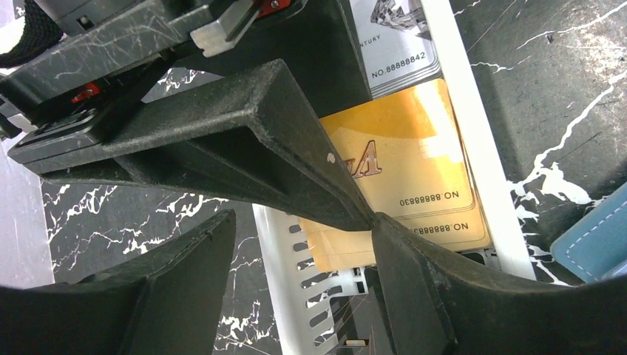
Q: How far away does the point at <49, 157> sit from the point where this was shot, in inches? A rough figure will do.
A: 4 inches
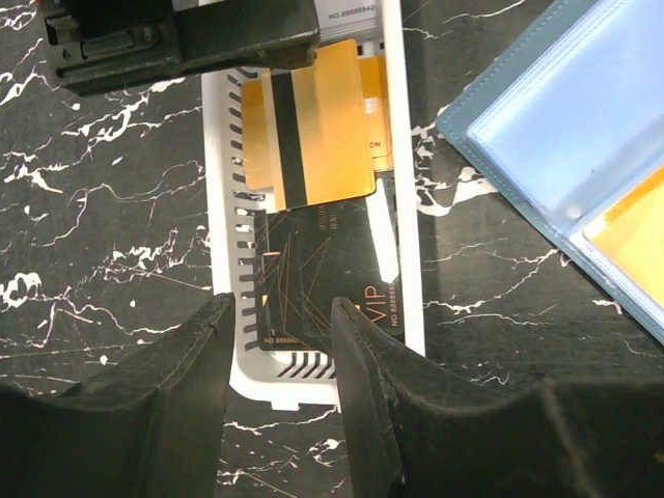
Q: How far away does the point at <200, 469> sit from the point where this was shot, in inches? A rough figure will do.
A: 4 inches
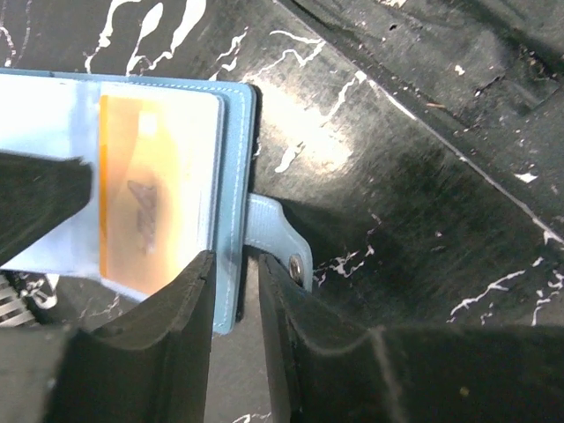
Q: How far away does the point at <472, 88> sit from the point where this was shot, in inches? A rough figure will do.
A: 5 inches
